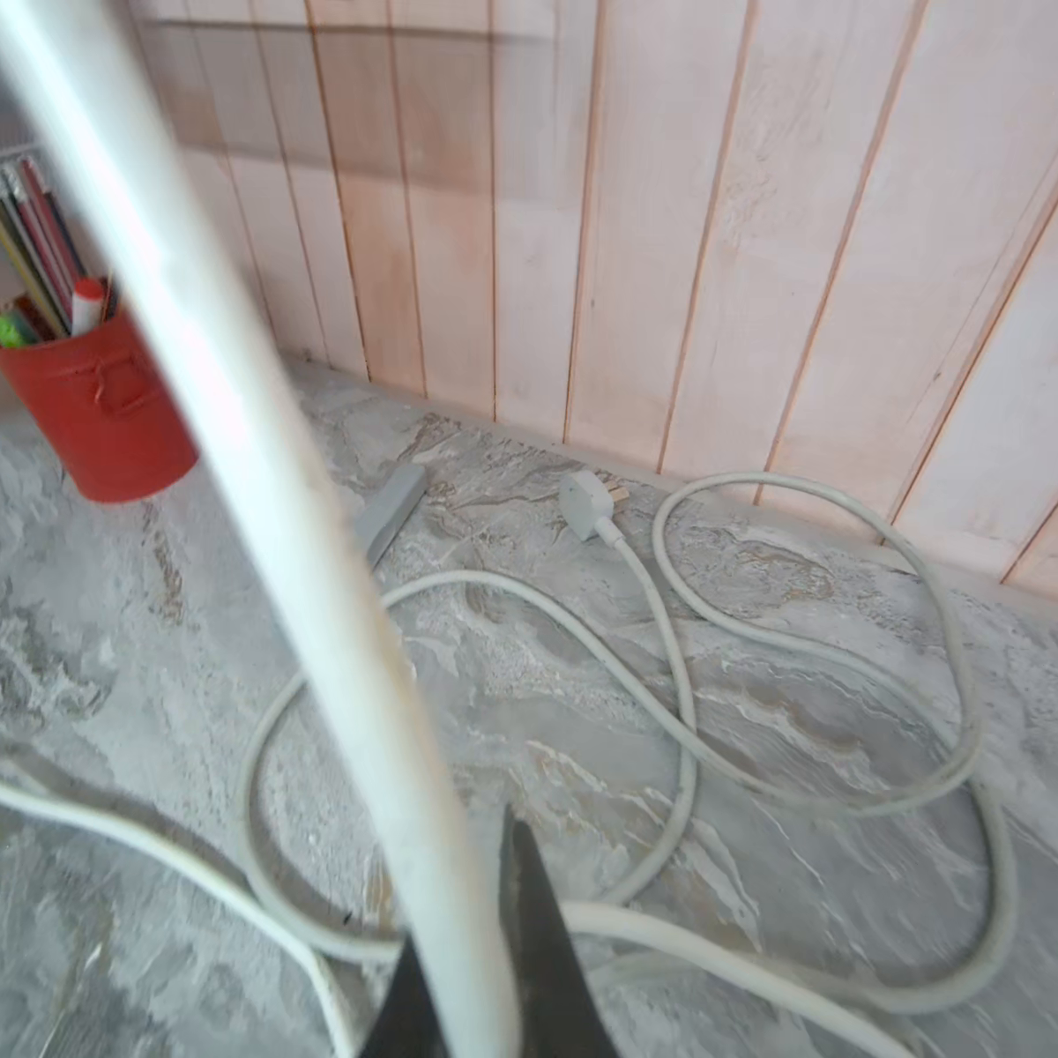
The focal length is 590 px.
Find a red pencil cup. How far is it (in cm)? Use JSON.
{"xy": [92, 391], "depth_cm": 37.3}
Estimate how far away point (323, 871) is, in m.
0.25
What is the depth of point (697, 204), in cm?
33.2
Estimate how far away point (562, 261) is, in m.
0.39
